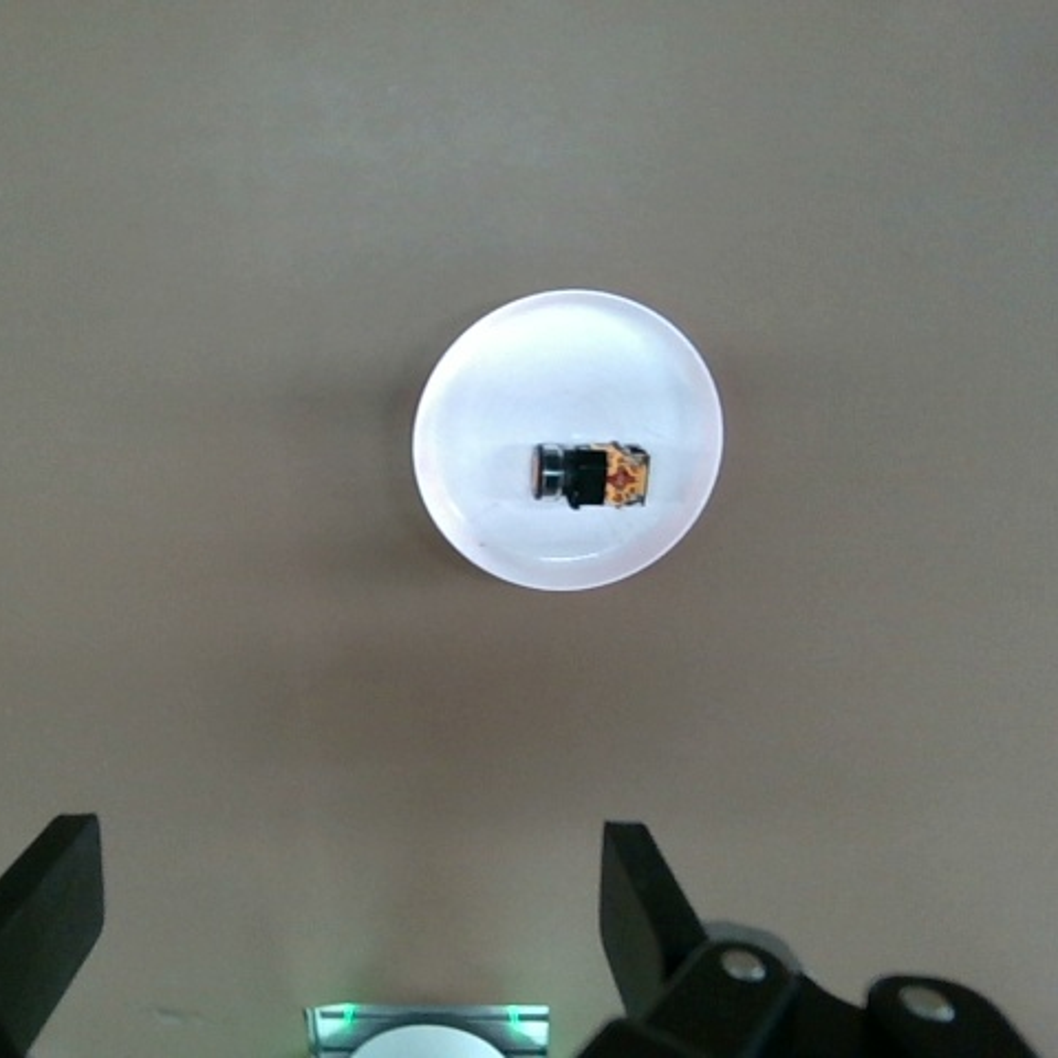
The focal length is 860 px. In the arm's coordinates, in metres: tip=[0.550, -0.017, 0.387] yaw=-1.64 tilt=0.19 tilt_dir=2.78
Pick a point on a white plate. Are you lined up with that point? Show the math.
White plate: at (565, 364)
Where the gripper would land: (425, 451)
Gap right in the image ≈ 0.085 m
Gap up in the image ≈ 0.052 m
Image right, in the arm's axes = (cos(yaw), sin(yaw)) = (cos(-1.64), sin(-1.64)) = (-0.069, -0.998)
Image up, in the arm's axes = (-sin(yaw), cos(yaw)) = (0.998, -0.069)
Move = gap right × image right + gap up × image up = 0.085 × (-0.069, -0.998) + 0.052 × (0.998, -0.069) = (0.046, -0.088) m
Target = tip + move = (0.550, -0.017) + (0.046, -0.088) = (0.596, -0.105) m
Distance to move = √(0.046² + (-0.088)²) = 0.099 m
Lined up (within 0.02 m)? 0.099 ≥ 0.02, so no
